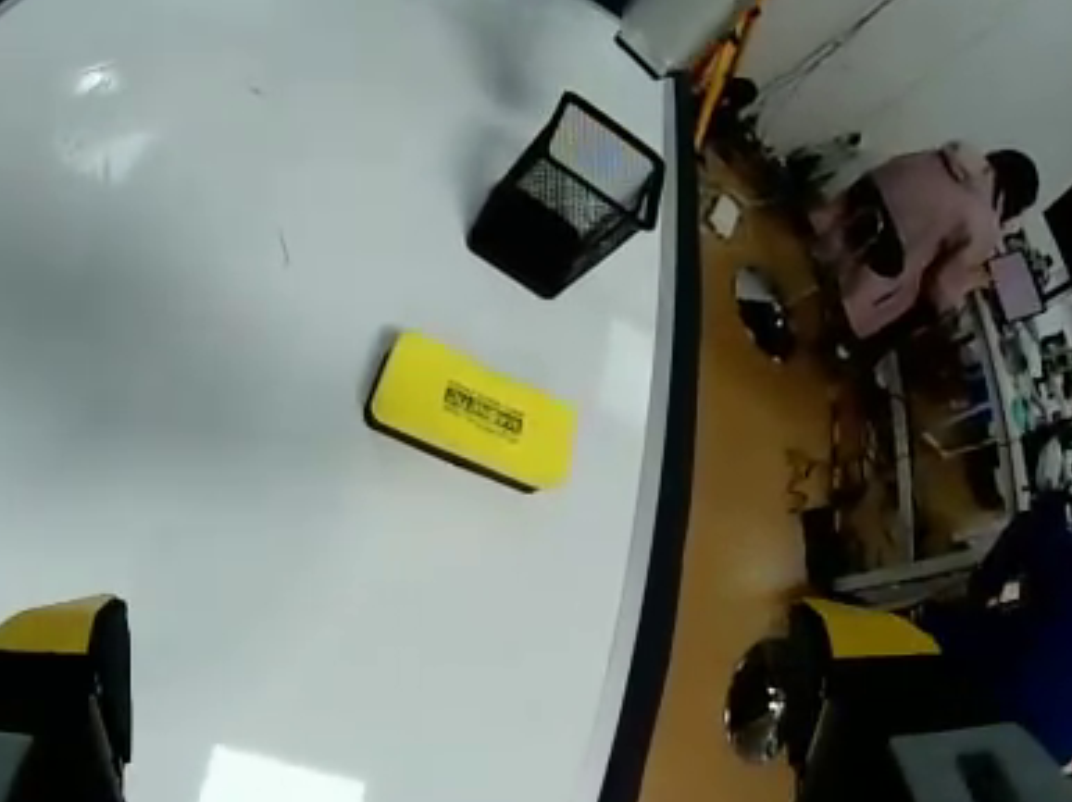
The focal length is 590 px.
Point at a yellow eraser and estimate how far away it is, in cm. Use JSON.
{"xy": [440, 401], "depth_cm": 29.4}
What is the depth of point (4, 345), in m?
0.226
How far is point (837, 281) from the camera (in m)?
1.457
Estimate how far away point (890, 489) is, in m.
1.819
